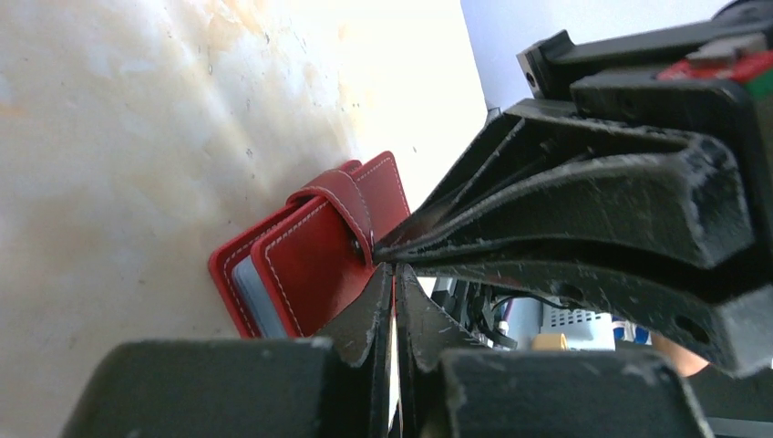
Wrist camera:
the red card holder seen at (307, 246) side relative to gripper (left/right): Left
